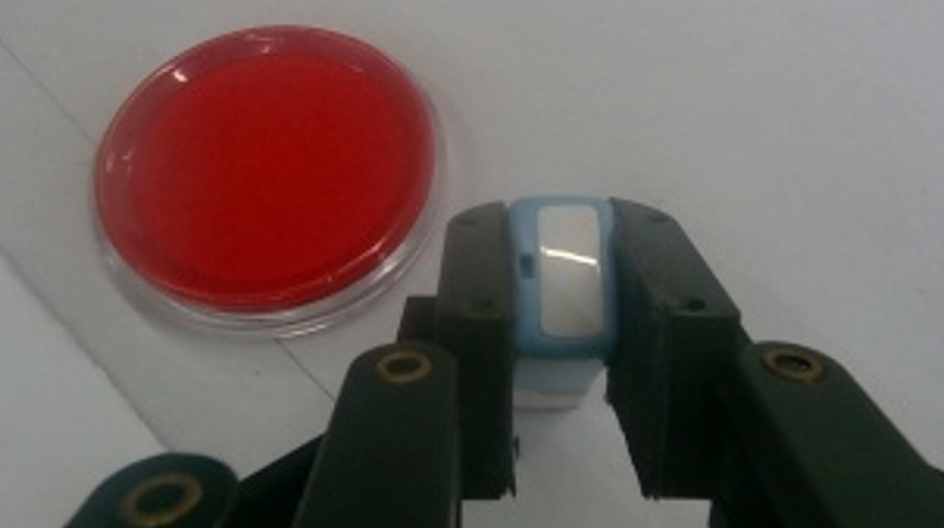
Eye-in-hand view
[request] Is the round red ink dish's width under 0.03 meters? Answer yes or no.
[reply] no
